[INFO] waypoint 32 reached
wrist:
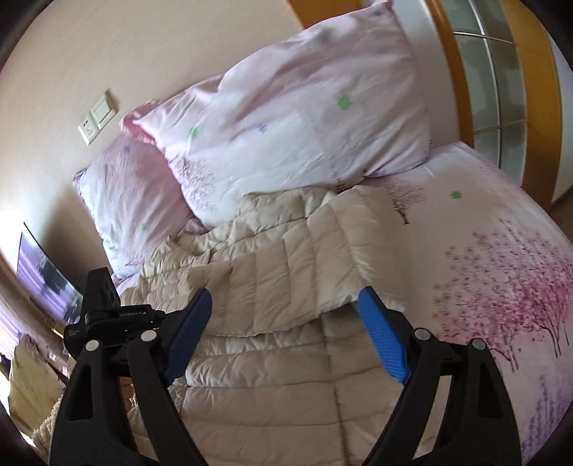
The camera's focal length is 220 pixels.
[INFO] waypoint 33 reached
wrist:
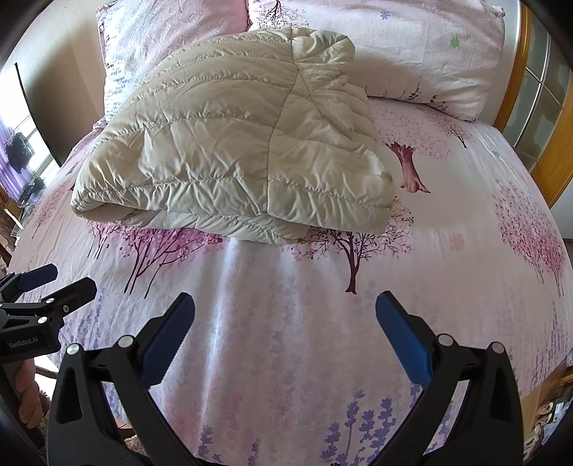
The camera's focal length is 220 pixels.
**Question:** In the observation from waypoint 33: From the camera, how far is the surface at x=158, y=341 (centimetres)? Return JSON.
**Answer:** {"estimate_cm": 7.0}

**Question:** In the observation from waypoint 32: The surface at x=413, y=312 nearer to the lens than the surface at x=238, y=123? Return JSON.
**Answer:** {"estimate": true}

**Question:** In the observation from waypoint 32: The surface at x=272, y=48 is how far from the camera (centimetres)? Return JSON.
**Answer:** {"estimate_cm": 23.8}

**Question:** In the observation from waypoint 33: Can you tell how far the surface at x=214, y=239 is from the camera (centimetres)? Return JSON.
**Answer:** {"estimate_cm": 17.5}

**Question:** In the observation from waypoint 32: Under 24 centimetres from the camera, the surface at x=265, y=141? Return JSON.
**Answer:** {"estimate": false}

